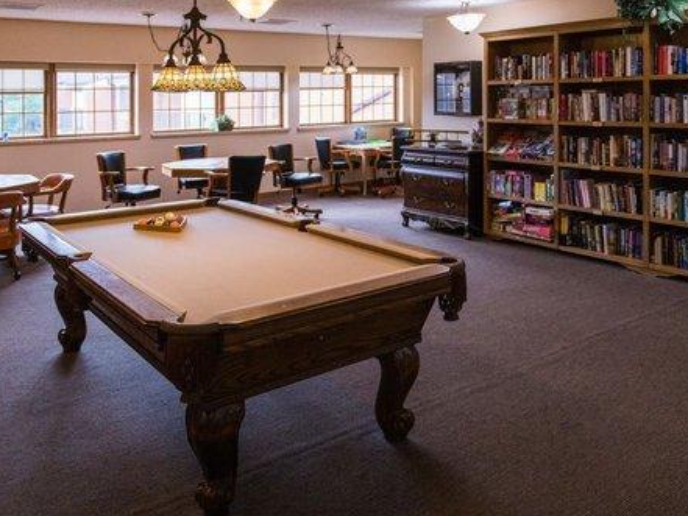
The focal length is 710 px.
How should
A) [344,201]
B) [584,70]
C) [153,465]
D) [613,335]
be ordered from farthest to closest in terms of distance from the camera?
[344,201]
[584,70]
[613,335]
[153,465]

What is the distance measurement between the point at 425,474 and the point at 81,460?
1.41 metres

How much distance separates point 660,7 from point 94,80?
277 inches

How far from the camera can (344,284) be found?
2.65 metres

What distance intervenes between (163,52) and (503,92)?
16.0 feet

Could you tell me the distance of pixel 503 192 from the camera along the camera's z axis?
7322mm

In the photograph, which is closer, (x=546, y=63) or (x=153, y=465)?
(x=153, y=465)

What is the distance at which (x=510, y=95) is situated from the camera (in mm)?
7447

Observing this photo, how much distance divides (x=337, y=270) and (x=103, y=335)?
2.20 meters

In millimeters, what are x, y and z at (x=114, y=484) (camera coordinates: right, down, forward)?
(-885, 873, 2735)

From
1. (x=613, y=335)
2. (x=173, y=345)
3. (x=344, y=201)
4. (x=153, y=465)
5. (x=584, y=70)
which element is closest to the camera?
(x=173, y=345)

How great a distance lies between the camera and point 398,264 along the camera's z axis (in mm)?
3046

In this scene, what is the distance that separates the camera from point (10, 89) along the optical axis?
884cm

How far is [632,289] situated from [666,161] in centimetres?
117

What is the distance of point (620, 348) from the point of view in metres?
4.18

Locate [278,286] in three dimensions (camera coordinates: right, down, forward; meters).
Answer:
(-0.26, 0.11, 2.77)

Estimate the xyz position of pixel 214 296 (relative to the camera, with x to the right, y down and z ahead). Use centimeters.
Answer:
(-48, 14, 263)

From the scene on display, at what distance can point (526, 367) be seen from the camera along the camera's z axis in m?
3.89

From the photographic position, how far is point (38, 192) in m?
6.77

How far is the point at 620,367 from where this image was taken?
3.88m

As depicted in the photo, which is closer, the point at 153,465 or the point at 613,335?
the point at 153,465

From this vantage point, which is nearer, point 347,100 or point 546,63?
point 546,63

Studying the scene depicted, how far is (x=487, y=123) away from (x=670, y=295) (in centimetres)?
288
